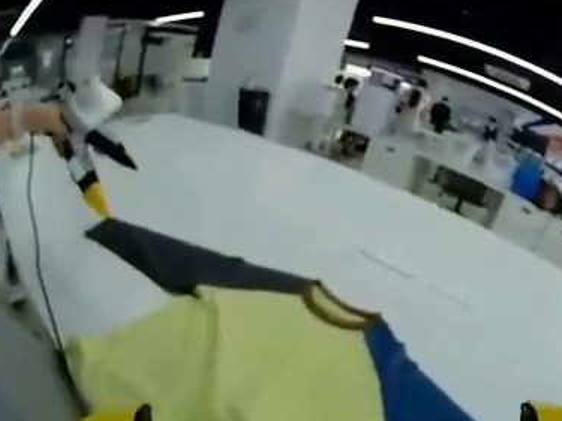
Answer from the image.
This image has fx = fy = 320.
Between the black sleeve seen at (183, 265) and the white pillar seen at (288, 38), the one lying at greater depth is the white pillar.
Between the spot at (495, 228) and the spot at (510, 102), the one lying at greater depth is the spot at (510, 102).
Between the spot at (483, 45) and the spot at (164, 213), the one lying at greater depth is the spot at (483, 45).
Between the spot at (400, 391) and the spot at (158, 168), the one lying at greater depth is the spot at (158, 168).
